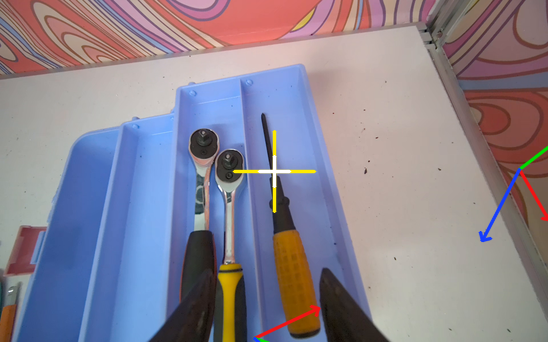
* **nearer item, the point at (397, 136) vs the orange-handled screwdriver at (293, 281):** the orange-handled screwdriver at (293, 281)
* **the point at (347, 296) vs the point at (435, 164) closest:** the point at (347, 296)
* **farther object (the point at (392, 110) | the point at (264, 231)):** the point at (392, 110)
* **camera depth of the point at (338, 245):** 13.4 cm
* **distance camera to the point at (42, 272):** 20.1 cm
